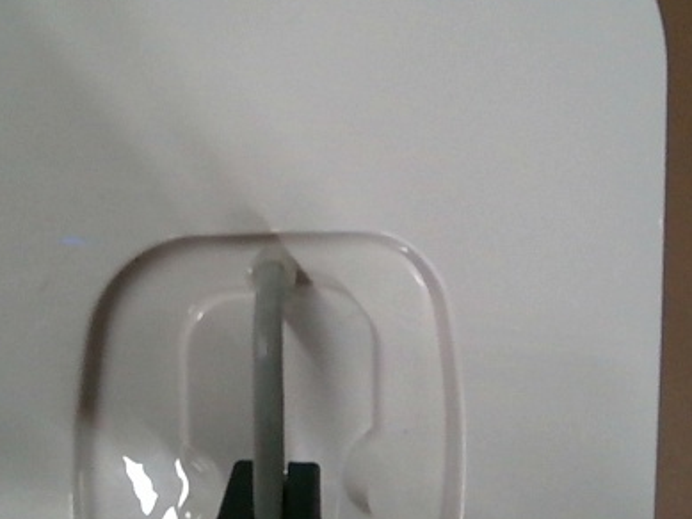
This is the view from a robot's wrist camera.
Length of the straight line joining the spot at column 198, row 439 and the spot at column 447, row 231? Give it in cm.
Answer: Just about 8.4 cm.
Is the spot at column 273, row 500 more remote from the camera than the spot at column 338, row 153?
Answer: no
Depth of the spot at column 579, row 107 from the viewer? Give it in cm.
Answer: Somewhere near 18.5 cm.
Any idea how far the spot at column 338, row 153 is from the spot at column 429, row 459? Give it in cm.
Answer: 8.6 cm
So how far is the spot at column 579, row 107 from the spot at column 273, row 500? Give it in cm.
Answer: It comes to 12.6 cm.
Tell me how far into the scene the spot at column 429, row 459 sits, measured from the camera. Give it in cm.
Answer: Depth: 18.9 cm.
